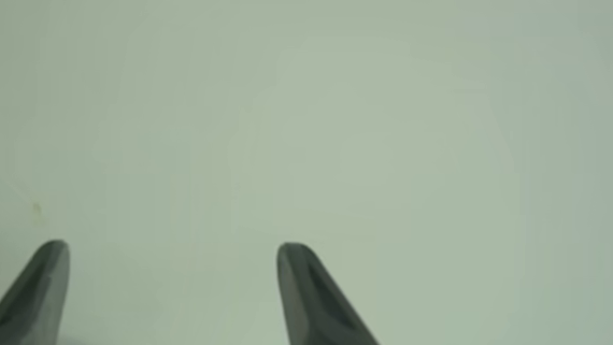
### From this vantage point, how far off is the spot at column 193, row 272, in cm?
64.0

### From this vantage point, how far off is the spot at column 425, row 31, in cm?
56.6

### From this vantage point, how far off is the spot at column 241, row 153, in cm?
58.7

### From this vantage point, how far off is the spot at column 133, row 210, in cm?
59.5

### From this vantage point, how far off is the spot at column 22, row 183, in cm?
55.8

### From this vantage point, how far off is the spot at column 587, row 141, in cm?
63.3

